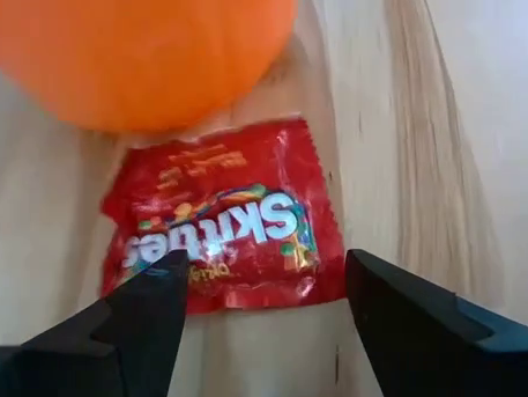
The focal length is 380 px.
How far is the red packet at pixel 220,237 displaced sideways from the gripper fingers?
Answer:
0.017 meters to the left
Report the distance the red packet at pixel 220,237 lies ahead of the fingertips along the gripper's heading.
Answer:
About 0.008 meters
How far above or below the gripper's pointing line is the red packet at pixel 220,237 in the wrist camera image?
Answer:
0.007 meters up
